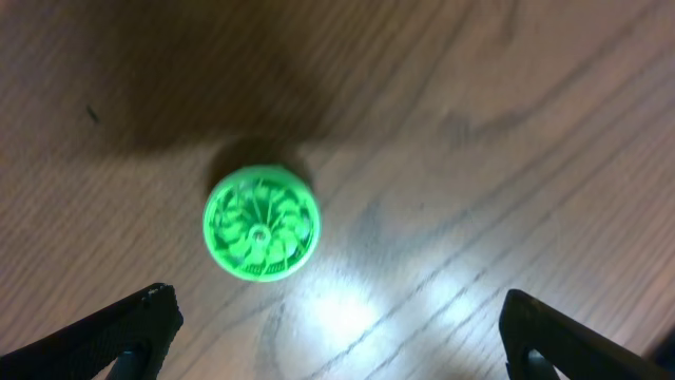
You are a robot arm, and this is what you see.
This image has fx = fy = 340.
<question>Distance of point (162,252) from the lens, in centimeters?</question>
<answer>The depth is 17.1 cm.</answer>
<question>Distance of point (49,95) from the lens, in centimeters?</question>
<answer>The depth is 15.4 cm.</answer>
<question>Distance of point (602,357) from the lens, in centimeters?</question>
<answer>The depth is 6.2 cm.</answer>
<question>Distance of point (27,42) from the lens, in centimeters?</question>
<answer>The depth is 15.0 cm.</answer>
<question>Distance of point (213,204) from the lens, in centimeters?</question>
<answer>The depth is 14.5 cm.</answer>
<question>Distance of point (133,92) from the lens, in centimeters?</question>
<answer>The depth is 15.7 cm.</answer>
